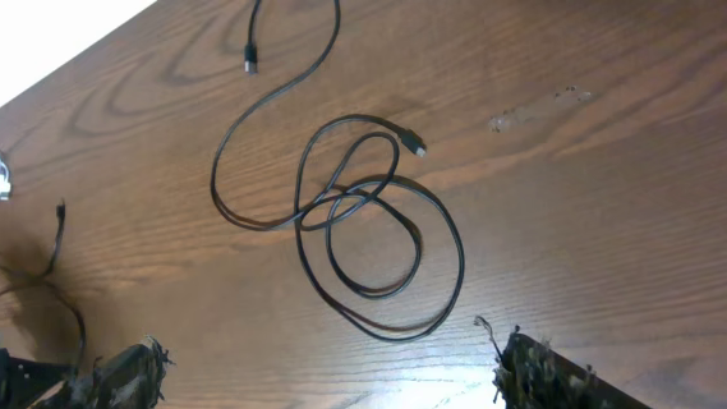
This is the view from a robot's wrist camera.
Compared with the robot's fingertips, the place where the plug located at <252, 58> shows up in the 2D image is higher.
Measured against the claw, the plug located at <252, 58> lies left.
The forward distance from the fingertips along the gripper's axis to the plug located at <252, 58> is 17.2 inches.
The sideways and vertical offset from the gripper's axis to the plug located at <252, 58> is 3.0 inches to the left and 2.0 inches up.
